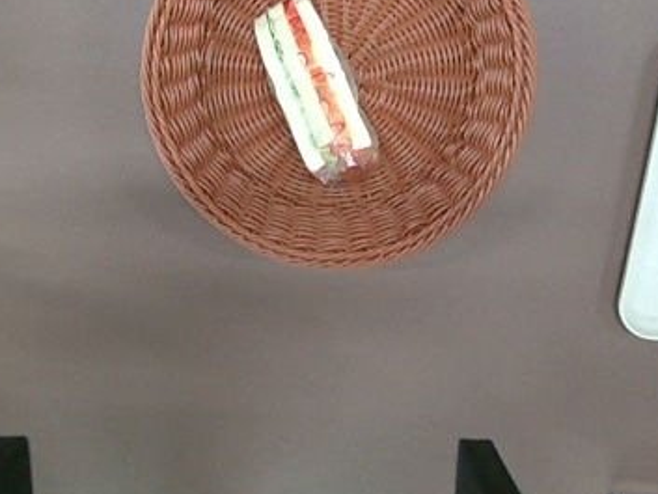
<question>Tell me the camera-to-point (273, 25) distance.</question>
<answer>I'd estimate 0.534 m.</answer>
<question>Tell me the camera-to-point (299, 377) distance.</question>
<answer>I'd estimate 0.668 m.</answer>
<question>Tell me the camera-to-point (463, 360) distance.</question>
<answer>I'd estimate 0.664 m.</answer>
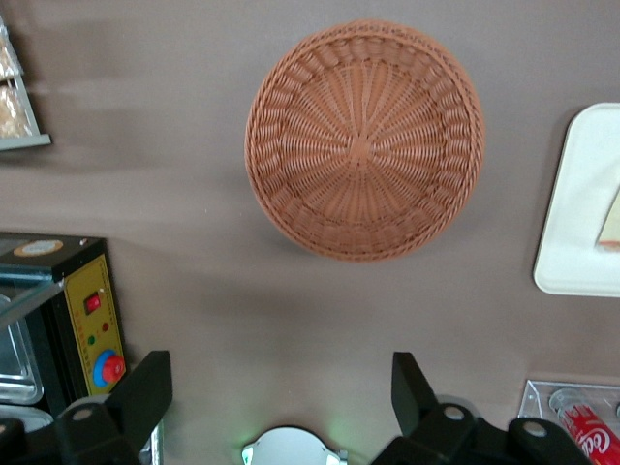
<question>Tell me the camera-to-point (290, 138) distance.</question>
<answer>I'd estimate 0.509 m.</answer>
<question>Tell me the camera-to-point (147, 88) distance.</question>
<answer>I'd estimate 0.516 m.</answer>
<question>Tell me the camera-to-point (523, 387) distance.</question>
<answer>I'd estimate 0.628 m.</answer>
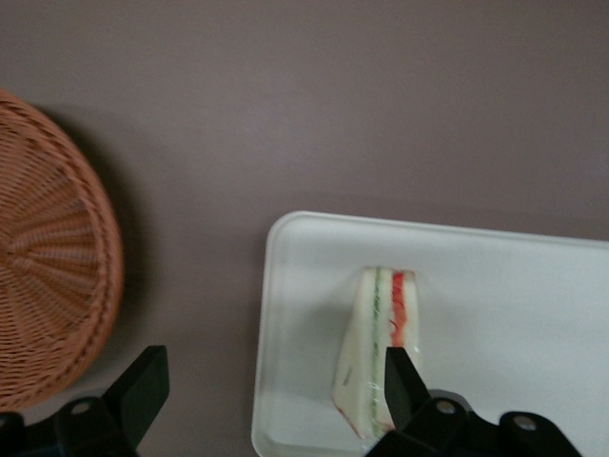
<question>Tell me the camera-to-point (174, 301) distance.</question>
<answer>I'd estimate 0.367 m.</answer>
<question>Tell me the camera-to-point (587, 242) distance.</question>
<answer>I'd estimate 0.348 m.</answer>
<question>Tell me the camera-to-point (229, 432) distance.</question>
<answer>I'd estimate 0.387 m.</answer>
